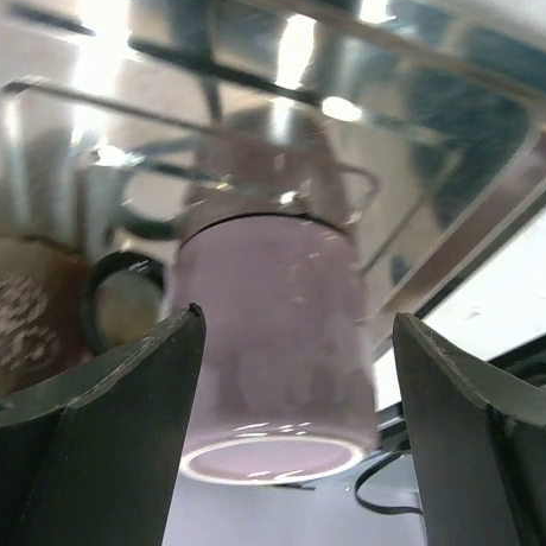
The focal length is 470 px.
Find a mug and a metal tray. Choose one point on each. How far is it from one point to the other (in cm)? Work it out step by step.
Mug: pixel (284, 412), depth ≈ 15.0 cm
Metal tray: pixel (471, 124), depth ≈ 16.3 cm
Offset in the image plane ≈ 11.7 cm
Depth offset = 16.3 - 15.0 = 1.3 cm
Straight-line distance = √(offset in the image plane² + depth offset²) = √(11.7² + 1.3²) = 11.8 cm
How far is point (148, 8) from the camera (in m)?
0.125
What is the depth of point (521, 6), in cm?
13.2
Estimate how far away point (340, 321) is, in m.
0.176
